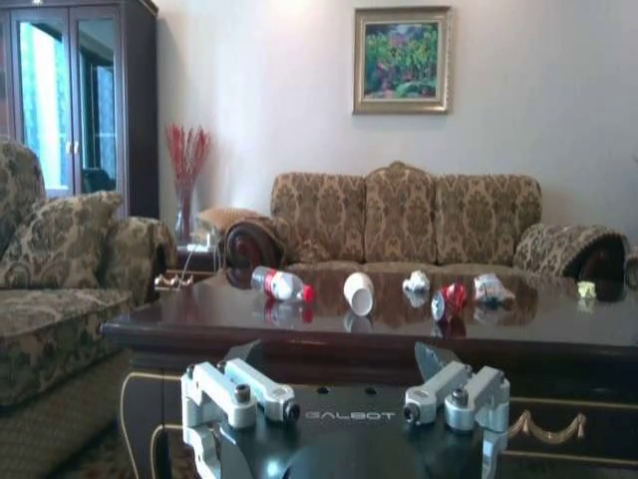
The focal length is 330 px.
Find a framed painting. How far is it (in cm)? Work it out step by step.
Location: (402, 61)
Opposite edges: (354, 59), (451, 59)
Span in pixels = 451 - 354 = 97 px
True span: about 83.7 cm
Depth = focal length * true span / span in pixels = 330 * 83.7 / 97 = 284.8 cm
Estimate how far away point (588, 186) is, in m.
2.720
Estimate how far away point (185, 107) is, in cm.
308.6
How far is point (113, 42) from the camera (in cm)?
270.8
